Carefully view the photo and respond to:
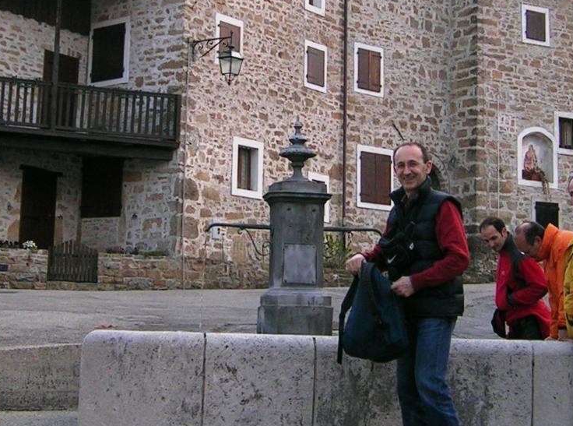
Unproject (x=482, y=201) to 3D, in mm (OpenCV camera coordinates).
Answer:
(4770, -288, 27422)

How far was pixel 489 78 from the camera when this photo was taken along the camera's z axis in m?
28.1

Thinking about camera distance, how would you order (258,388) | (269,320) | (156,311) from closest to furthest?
(258,388) → (269,320) → (156,311)

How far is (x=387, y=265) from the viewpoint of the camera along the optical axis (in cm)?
596

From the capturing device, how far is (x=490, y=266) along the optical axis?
23.3m

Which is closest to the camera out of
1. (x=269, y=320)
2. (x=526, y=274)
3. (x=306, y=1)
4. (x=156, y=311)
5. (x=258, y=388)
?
(x=258, y=388)

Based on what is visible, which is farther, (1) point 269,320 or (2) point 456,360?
(1) point 269,320

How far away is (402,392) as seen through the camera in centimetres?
584

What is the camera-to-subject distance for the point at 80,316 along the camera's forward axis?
13847 millimetres

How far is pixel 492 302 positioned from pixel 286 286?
25.7 ft

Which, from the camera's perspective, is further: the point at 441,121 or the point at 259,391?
the point at 441,121

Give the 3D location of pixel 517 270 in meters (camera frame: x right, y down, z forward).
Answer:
(1.51, 0.38, 7.40)

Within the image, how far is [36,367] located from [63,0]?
16627 mm

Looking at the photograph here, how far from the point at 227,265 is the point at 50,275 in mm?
3768

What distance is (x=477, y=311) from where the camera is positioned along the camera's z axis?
52.1 feet

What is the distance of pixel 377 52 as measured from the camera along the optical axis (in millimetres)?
27260

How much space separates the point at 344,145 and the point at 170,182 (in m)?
5.11

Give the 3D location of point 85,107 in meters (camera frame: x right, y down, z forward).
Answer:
(-4.05, -2.13, 22.61)

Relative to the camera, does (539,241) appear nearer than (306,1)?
Yes

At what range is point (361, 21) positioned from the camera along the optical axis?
27.0 m

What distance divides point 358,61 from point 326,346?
2116 cm

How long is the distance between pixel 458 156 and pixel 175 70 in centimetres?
853

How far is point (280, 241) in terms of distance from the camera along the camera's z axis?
32.0ft
